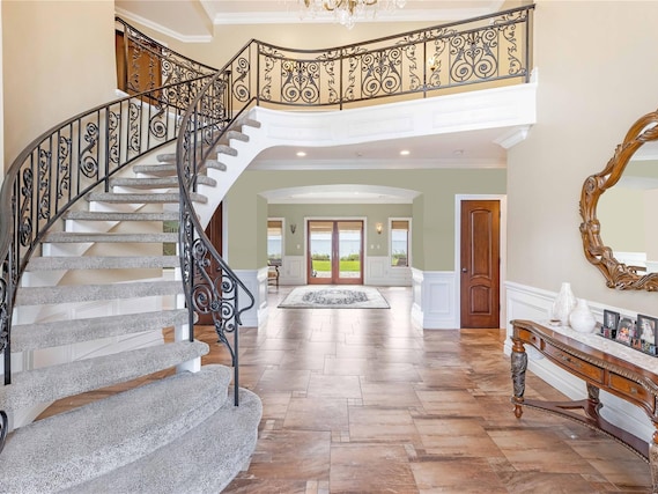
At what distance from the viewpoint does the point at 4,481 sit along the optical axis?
149 centimetres

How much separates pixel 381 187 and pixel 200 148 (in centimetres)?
314

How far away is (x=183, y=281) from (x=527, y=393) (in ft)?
10.9

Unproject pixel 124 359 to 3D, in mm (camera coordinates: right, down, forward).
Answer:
(-1277, 700, 2226)

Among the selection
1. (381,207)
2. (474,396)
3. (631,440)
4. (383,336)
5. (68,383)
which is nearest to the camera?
(68,383)

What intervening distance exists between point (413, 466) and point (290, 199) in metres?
10.7

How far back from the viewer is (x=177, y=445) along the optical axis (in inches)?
76.6

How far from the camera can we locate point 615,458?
239cm

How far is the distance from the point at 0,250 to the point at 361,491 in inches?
93.0

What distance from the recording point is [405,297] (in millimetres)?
9661

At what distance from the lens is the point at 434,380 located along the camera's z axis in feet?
12.3

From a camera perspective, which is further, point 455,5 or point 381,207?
point 381,207

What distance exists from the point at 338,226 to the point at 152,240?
10.1m

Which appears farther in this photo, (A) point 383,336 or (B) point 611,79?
(A) point 383,336

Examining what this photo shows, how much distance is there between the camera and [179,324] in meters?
2.60

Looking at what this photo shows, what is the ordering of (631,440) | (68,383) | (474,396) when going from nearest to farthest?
1. (68,383)
2. (631,440)
3. (474,396)

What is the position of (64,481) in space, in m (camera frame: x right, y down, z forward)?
(-1.18, 1.04, 1.58)

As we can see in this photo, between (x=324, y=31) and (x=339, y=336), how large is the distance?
221 inches

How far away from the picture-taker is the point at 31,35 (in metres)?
3.20

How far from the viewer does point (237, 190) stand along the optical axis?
20.7ft

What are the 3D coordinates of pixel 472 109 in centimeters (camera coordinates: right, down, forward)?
(167, -160, 411)

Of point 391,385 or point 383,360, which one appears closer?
point 391,385

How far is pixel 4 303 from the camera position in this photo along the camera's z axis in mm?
1827
